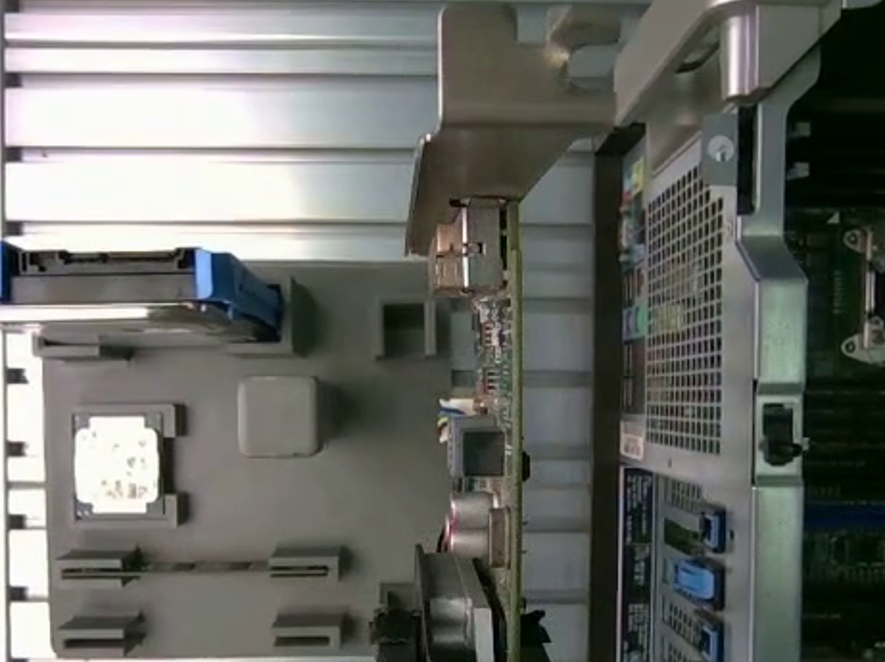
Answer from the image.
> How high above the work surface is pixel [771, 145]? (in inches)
5.6
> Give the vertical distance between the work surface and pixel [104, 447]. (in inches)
0.8
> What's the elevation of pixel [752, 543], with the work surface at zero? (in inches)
6.1
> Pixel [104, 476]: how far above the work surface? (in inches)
0.8
